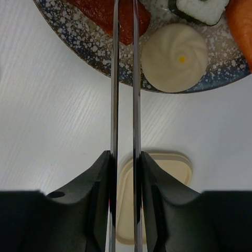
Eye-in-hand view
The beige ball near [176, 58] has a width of 5.6 centimetres.
